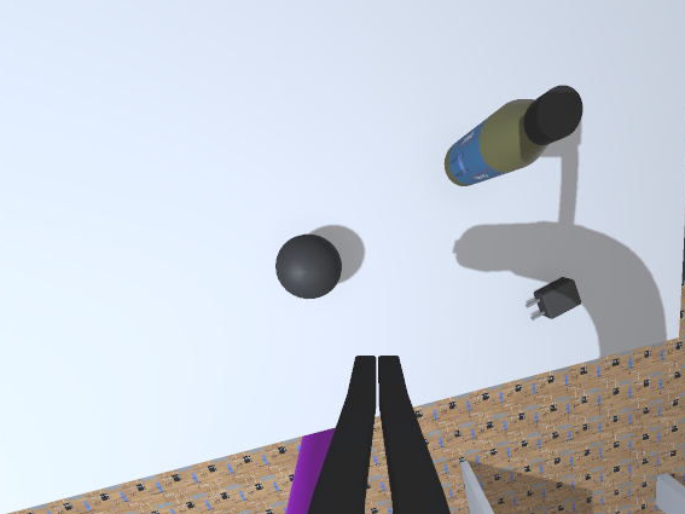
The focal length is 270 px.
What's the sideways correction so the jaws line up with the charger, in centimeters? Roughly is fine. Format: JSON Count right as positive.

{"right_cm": 22}

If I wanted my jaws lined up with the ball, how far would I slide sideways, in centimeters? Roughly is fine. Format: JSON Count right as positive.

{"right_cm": -6}

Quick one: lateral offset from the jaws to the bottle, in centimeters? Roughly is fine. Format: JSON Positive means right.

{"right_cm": 10}

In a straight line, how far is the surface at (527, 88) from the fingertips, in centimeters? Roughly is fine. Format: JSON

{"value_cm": 34}

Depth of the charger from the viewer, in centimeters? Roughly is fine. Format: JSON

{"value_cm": 33}

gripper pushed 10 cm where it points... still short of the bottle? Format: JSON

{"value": true}

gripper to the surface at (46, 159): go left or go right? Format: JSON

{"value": "left"}

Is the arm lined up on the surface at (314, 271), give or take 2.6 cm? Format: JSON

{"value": false}

